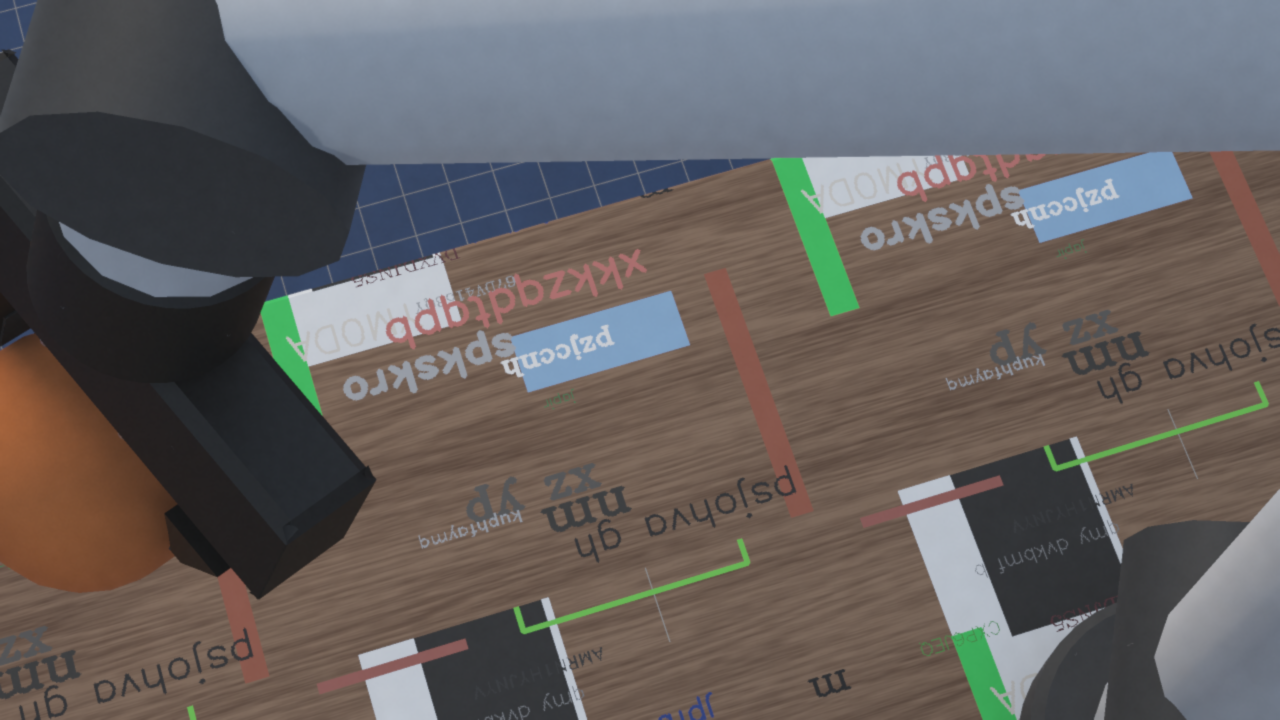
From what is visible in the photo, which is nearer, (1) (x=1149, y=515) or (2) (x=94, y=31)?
(2) (x=94, y=31)

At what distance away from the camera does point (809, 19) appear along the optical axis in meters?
0.380

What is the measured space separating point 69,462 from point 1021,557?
35.2 cm

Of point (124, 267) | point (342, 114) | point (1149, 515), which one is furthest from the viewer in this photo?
point (1149, 515)

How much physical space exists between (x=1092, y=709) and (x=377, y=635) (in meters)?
0.249

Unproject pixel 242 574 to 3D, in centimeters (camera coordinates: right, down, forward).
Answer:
(-10.6, 5.7, 61.3)

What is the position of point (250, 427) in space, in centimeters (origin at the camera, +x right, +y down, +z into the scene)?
(-9.9, 1.7, 58.8)

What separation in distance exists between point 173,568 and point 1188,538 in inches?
14.04

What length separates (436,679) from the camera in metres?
0.810

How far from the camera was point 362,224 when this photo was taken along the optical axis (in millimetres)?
1686

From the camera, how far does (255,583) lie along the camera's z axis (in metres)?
0.610

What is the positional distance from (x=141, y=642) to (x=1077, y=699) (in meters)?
0.326

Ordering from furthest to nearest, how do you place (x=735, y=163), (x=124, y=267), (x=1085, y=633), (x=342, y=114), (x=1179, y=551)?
(x=735, y=163) > (x=1085, y=633) > (x=1179, y=551) > (x=124, y=267) > (x=342, y=114)

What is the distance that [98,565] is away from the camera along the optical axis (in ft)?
2.170

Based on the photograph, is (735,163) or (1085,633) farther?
(735,163)

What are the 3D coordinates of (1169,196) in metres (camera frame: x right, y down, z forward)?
(0.203, -0.063, 0.883)

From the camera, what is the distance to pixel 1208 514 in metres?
0.837

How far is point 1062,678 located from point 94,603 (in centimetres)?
33.9

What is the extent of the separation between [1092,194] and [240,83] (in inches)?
19.54

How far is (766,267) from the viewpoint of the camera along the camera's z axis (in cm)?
86.9

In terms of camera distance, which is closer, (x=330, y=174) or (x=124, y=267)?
(x=330, y=174)

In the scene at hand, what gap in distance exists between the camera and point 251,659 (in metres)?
0.811

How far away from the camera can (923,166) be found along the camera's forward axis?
886mm
